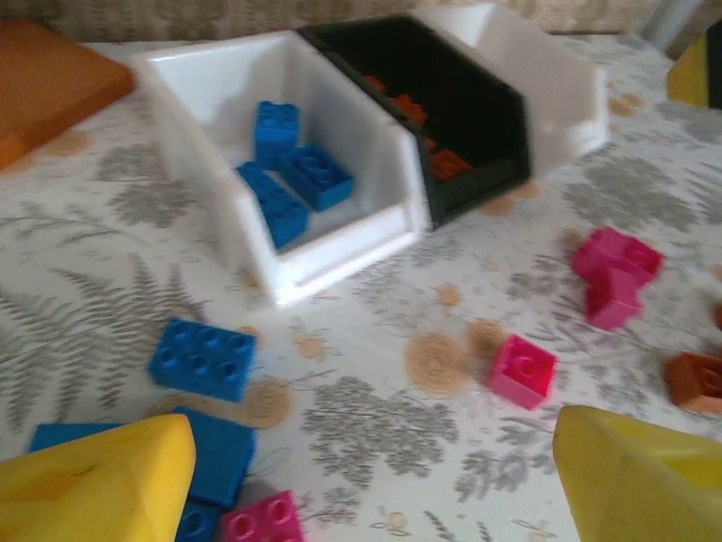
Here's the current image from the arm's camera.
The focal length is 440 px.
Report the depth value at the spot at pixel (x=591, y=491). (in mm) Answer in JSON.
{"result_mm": 80}

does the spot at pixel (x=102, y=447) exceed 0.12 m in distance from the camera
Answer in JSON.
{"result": false}

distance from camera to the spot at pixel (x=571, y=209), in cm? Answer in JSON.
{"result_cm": 39}

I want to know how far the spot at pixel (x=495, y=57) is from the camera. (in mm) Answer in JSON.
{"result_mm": 460}

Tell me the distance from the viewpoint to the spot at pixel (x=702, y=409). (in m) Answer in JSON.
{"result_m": 0.28}

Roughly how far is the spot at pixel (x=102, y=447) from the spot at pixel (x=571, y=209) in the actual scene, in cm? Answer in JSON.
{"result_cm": 40}

